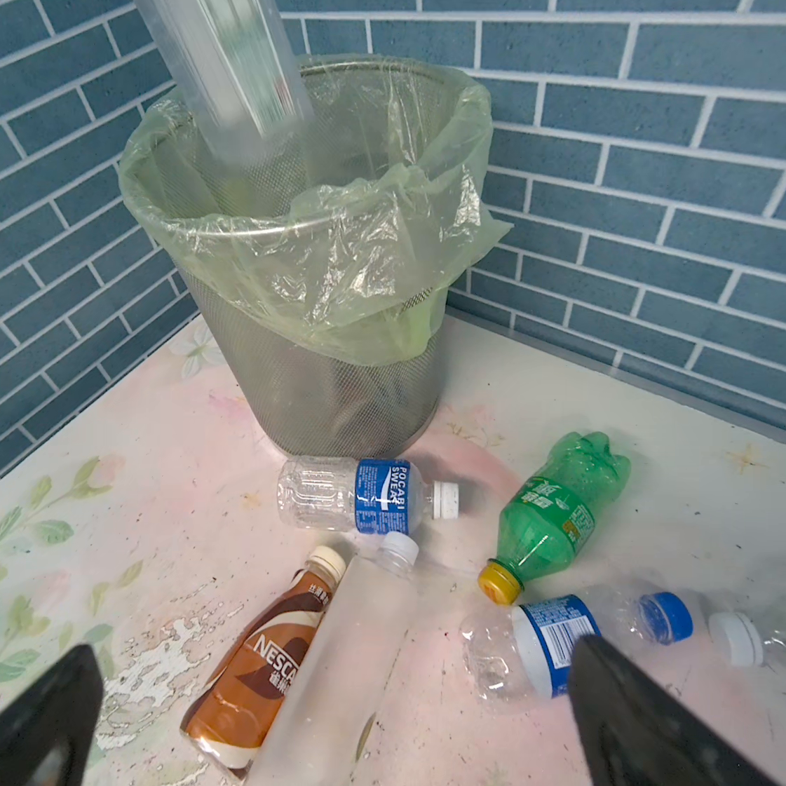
Please estimate the fingertips' distance from the bin seen at x=337, y=389. Use mm.
320 mm
Where does the liner seen at x=372, y=280 sit, left or right, with respect to the gripper?
right
How far does the arm still need to advance before the fingertips are even with the liner seen at x=372, y=280? Use mm.
206 mm
by how far is the liner seen at x=372, y=280 above or below the gripper axis in the wrist cam image
Use mm.
19 mm up
